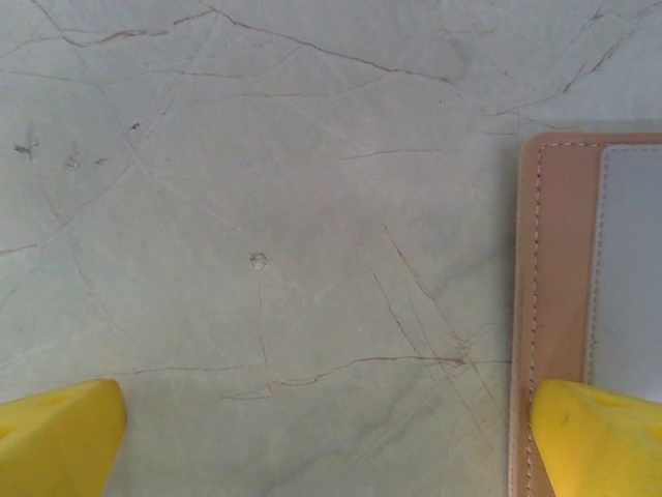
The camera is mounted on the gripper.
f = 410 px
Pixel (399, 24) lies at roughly 97 mm from the camera.
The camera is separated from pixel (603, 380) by 98 mm.
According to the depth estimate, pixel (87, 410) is 80 mm from the camera.
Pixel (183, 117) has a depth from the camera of 97 mm.
